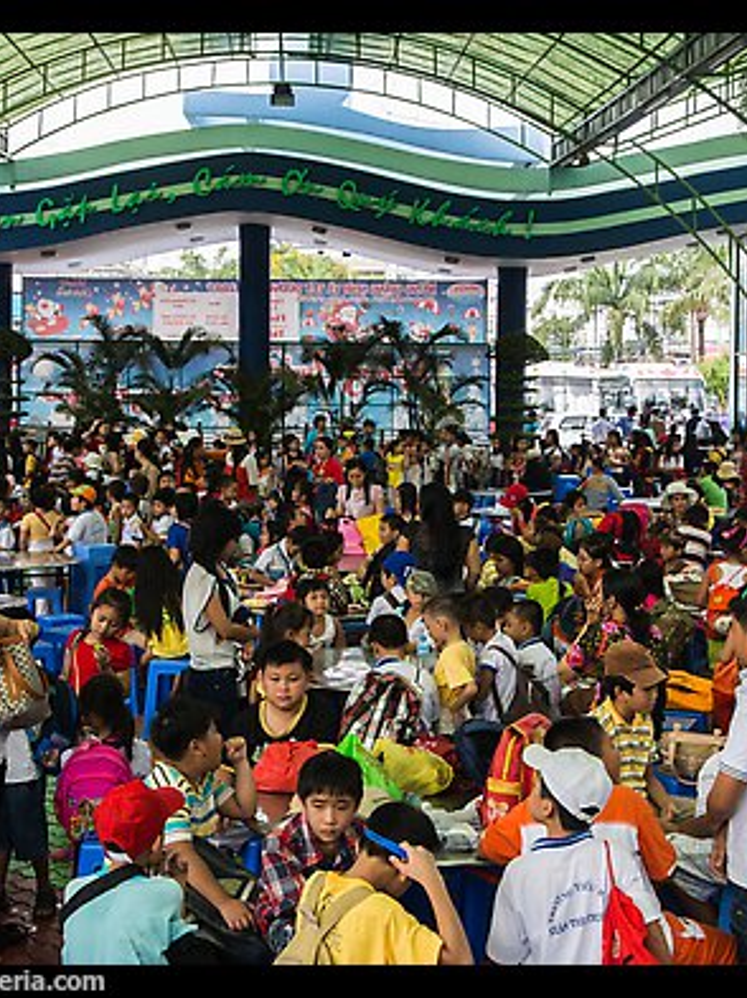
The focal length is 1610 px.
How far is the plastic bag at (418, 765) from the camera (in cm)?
579.7
